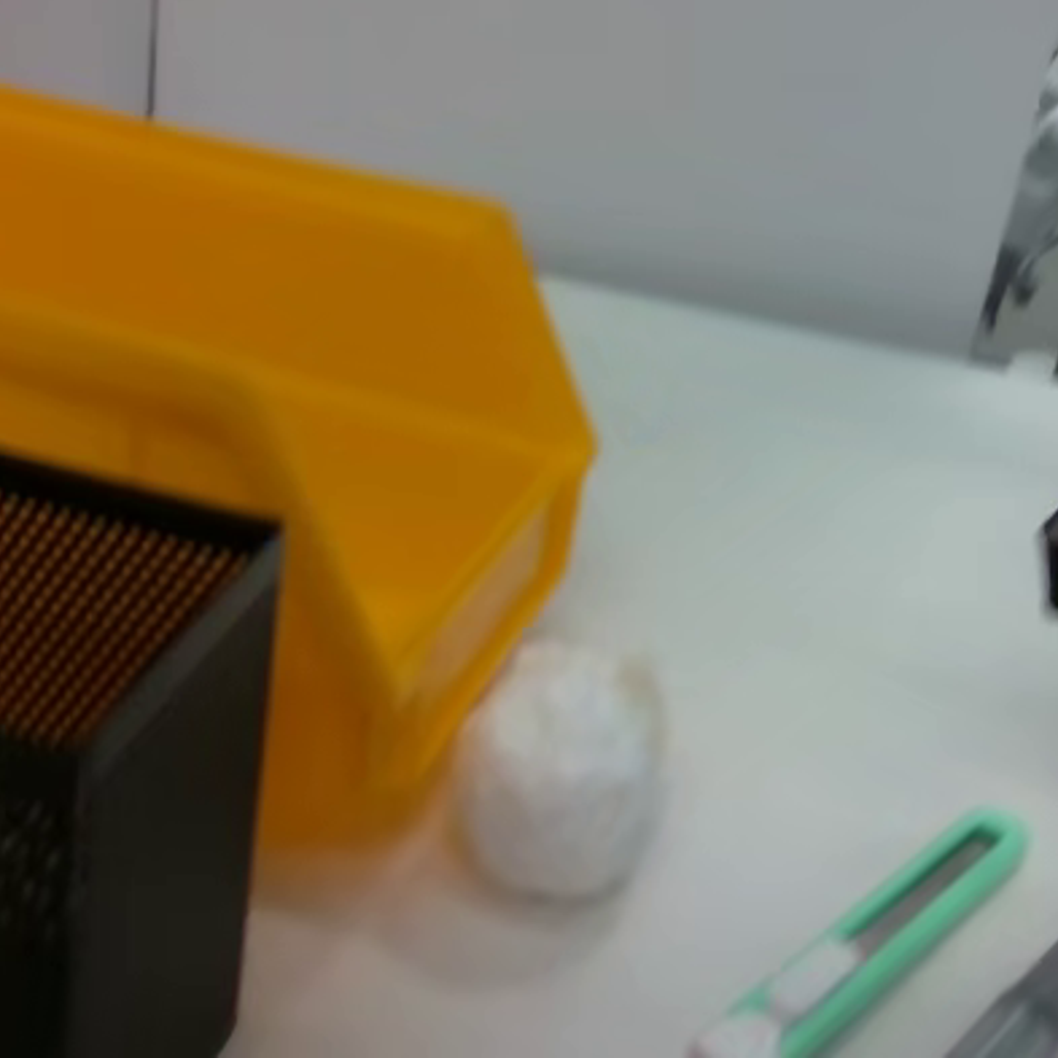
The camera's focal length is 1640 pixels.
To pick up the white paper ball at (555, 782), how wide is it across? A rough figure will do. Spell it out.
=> Four centimetres
